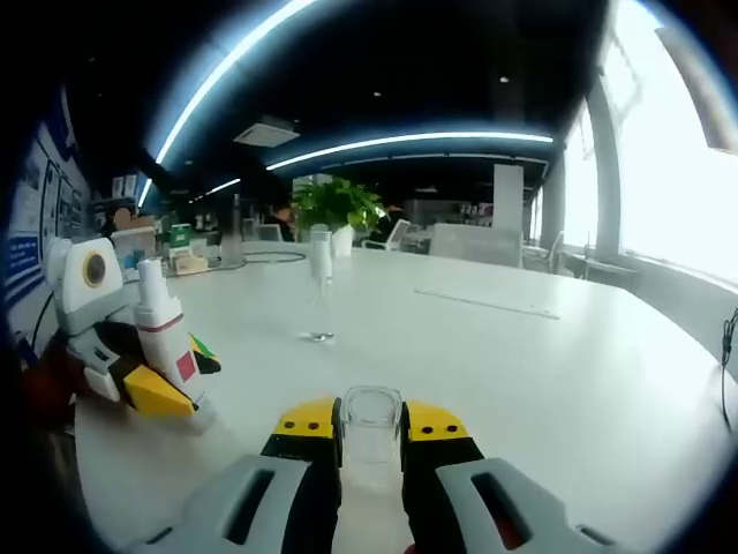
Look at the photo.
Can you see whether the point at x=328, y=191 or the point at x=497, y=373 is farther from the camera?
Answer: Of the point at x=328, y=191 and the point at x=497, y=373, the one farther from the camera is the point at x=328, y=191.
Estimate how far from the lens the point at x=573, y=271 is.
Answer: The distance between the lens and the point at x=573, y=271 is 58.2 inches.
Give me the direct distance from the point at x=193, y=412 to the point at x=573, y=271.
Answer: The real-world distance between the point at x=193, y=412 and the point at x=573, y=271 is approximately 84.7 inches.
